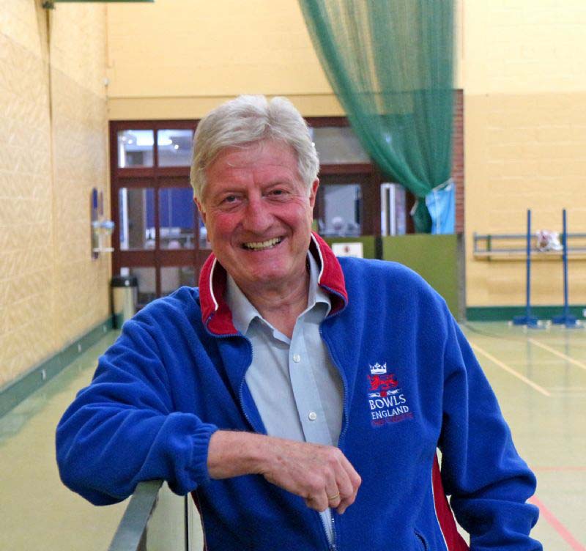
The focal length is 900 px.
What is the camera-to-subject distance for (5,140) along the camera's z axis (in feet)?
21.4

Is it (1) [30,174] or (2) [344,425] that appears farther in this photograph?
(1) [30,174]

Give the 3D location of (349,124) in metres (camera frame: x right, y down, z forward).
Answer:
(0.70, -1.86, 11.05)

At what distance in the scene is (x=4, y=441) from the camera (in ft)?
17.8

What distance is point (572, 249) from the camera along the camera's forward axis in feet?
35.7

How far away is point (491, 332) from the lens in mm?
10188

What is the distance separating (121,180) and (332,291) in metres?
9.89

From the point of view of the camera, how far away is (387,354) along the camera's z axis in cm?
172

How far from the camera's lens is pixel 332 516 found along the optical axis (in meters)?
1.60

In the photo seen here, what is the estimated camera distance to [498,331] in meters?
10.2

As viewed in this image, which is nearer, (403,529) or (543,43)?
(403,529)

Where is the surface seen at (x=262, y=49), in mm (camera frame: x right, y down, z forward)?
(-375, -2785, 11031)

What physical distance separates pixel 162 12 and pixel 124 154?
5.94ft

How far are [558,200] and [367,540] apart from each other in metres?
9.87

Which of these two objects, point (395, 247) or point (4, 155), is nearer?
point (4, 155)

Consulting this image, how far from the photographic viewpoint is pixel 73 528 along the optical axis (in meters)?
3.88

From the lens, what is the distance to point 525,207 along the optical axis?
10.9 m

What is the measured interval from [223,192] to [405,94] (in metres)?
8.82

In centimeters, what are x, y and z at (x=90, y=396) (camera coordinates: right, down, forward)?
(-35, 21, 154)

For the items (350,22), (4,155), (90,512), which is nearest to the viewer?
(90,512)

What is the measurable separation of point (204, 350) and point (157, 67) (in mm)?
9821

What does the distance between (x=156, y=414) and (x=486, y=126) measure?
32.9ft

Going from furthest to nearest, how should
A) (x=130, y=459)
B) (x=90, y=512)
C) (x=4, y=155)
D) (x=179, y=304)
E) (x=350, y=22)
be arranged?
(x=350, y=22)
(x=4, y=155)
(x=90, y=512)
(x=179, y=304)
(x=130, y=459)
